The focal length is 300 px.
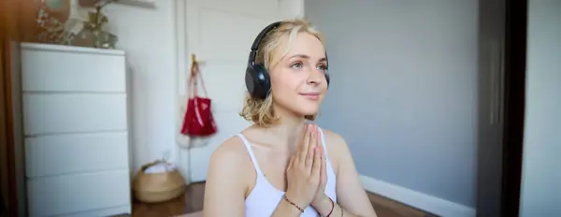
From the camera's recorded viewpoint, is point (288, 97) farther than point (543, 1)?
No

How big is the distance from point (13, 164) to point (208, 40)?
153 cm

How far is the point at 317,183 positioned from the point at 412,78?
1530 mm

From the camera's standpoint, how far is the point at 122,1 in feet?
7.07

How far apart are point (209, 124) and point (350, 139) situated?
1.11m

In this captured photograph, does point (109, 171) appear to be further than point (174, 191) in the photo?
No

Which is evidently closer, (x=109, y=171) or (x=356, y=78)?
(x=109, y=171)

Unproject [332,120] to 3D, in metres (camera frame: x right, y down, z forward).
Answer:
(0.43, 0.10, 2.47)

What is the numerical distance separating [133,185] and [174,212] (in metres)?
0.46

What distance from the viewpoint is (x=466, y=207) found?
1.63m

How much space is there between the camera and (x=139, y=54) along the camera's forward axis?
7.35ft

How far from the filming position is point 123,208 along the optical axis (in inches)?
70.1

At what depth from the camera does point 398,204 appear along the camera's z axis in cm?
193

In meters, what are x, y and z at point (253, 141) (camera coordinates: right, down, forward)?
(-0.06, 0.07, 0.67)

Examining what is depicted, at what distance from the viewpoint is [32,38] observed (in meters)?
1.70

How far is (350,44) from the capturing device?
2264 millimetres

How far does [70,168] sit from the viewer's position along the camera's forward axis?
1.63 m

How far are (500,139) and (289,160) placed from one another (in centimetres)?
124

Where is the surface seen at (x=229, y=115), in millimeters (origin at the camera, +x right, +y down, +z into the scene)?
(-451, 62, 2639)

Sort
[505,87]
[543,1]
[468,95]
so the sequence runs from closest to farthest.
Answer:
1. [543,1]
2. [505,87]
3. [468,95]

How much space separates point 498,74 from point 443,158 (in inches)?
22.2

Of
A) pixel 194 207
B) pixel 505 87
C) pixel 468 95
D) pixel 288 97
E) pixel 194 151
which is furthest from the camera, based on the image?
pixel 194 151

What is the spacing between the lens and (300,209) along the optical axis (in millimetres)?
570
